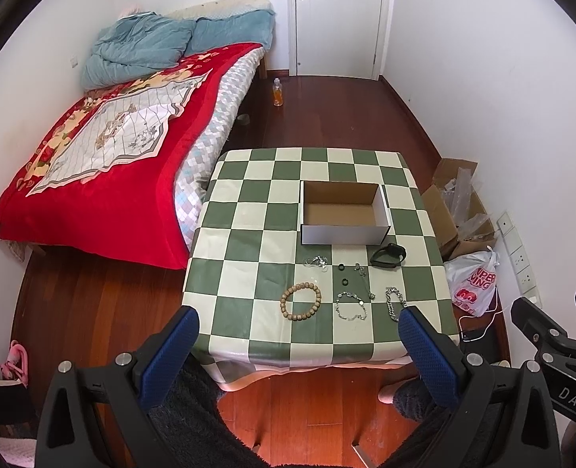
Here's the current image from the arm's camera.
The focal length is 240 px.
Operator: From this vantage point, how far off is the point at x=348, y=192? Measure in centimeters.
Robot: About 54 centimeters
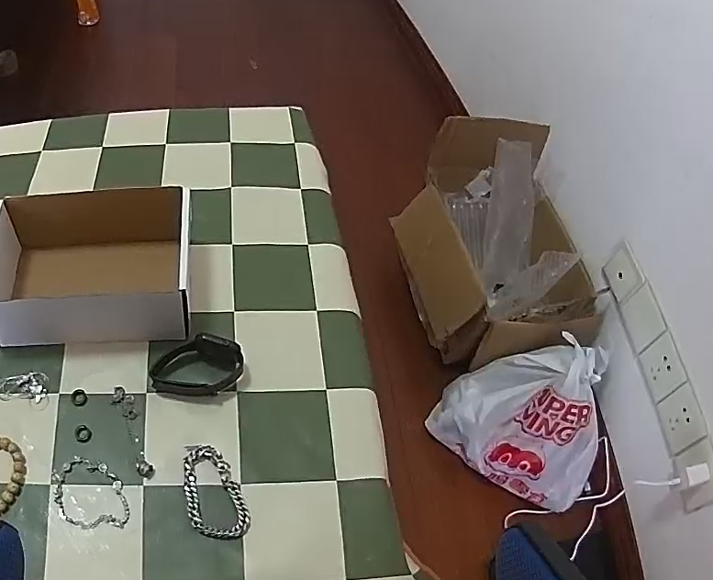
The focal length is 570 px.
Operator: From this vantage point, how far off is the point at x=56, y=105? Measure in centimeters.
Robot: About 131 centimeters
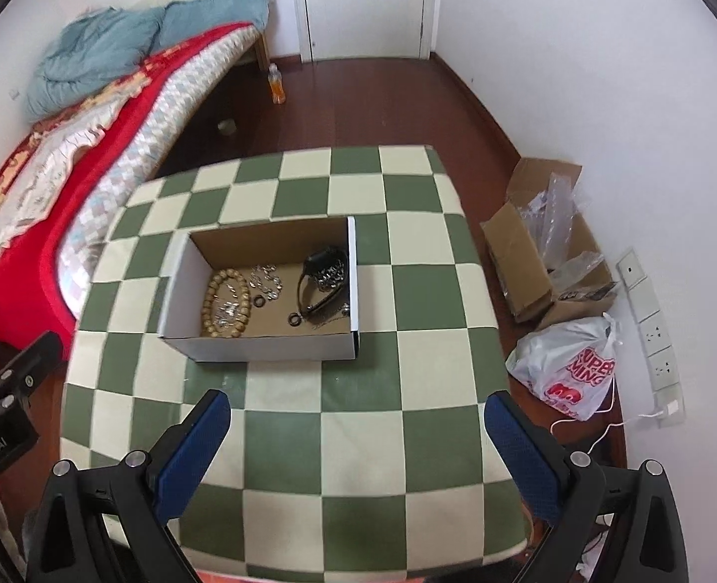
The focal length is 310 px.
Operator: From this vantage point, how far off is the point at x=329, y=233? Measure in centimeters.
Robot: About 31 centimeters
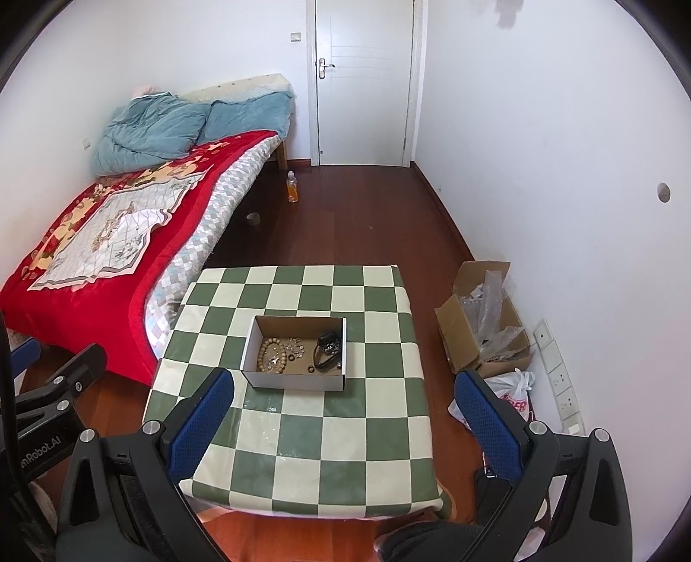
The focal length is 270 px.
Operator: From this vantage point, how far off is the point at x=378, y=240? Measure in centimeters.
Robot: About 151 centimeters
